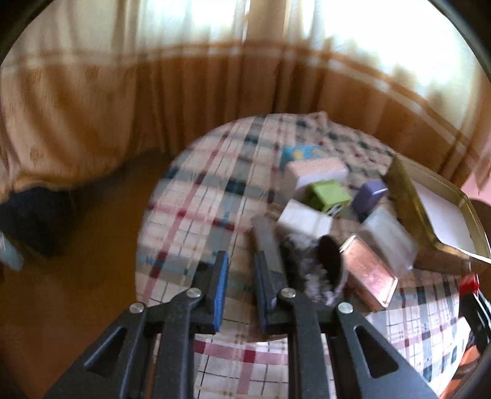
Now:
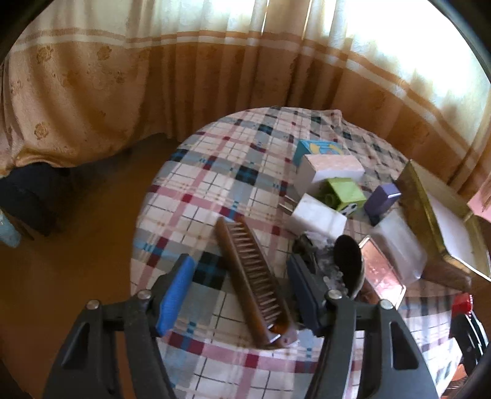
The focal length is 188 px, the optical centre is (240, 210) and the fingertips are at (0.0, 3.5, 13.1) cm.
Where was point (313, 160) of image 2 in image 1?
[296, 167]
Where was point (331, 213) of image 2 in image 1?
[316, 215]
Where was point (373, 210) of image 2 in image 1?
[361, 207]
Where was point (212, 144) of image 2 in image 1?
[202, 159]
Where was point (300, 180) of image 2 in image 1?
[286, 186]
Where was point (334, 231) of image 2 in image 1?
[318, 232]
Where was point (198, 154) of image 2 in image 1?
[189, 170]
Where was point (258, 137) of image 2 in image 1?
[245, 148]
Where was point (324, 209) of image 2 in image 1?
[308, 212]
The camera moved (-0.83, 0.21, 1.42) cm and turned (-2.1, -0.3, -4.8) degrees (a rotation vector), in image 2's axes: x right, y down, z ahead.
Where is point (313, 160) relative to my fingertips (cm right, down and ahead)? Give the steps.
Same point in image 1: (296, 167)
Lens distortion: too large to triangulate
Depth by eye ≈ 16.6 cm
Right of the camera ≈ 7.0 cm
Down from the camera ≈ -4.7 cm
Offset = (right, down, depth) - fingertips = (7.0, -4.7, 16.6) - (0.0, 3.5, 13.1) = (7.0, -8.2, 3.5) cm
Between the fingers? no
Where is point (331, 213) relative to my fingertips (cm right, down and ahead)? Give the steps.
Same point in image 1: (316, 215)
Lens distortion: too large to triangulate
Depth by eye ≈ 15.3 cm
Right of the camera ≈ 8.1 cm
Down from the camera ≈ 0.3 cm
Offset = (right, down, depth) - fingertips = (8.1, 0.3, 15.3) - (0.0, 3.5, 13.1) = (8.1, -3.2, 2.2) cm
Between the fingers? no
